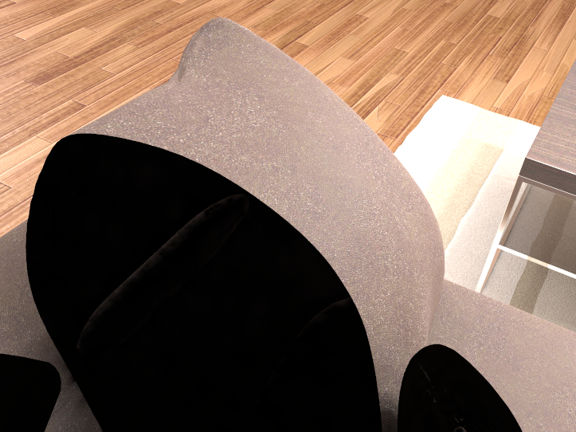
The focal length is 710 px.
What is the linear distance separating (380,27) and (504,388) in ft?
9.76

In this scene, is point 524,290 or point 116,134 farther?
point 524,290

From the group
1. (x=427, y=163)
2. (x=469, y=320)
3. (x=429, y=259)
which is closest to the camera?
(x=429, y=259)

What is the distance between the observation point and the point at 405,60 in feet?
11.5

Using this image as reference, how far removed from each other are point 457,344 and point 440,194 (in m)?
1.43

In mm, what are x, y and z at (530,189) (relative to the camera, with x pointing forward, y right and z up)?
(2209, 756, 83)

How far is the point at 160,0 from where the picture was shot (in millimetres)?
3776

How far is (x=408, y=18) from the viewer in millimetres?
3973

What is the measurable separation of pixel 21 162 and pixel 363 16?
220 cm

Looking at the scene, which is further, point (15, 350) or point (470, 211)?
point (470, 211)

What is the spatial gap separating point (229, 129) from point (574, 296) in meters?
1.66

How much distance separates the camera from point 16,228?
106 centimetres

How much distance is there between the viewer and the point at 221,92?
1042mm

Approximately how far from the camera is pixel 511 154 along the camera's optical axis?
114 inches

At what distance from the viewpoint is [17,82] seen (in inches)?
115

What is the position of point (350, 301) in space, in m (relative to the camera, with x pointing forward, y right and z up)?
(1.30, 0.11, -0.16)

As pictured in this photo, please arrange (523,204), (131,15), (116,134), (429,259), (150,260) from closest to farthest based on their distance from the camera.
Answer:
(116,134) < (150,260) < (429,259) < (523,204) < (131,15)

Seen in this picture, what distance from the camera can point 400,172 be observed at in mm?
1165

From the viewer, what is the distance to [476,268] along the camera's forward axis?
2283 mm

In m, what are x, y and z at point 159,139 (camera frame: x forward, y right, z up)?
(0.88, -0.16, 0.10)

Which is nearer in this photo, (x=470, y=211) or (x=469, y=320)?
(x=469, y=320)

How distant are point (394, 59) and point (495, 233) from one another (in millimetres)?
1369

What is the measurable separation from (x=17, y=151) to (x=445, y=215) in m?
1.54
